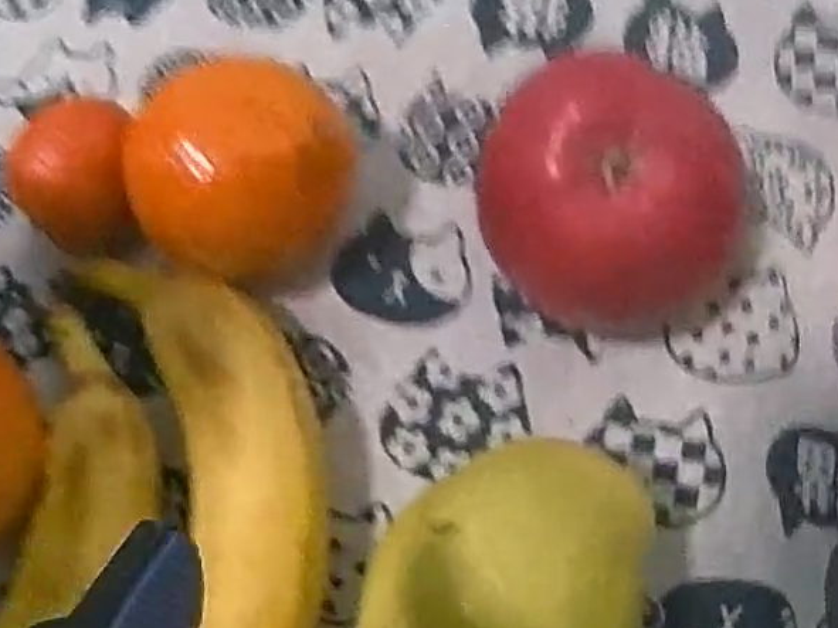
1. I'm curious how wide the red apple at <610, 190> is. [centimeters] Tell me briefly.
Looks like 6.7 centimetres.
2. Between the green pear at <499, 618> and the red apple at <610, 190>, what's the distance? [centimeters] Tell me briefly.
About 9.8 centimetres, straight-line.
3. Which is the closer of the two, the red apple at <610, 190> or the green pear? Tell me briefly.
The green pear is nearer the lens.
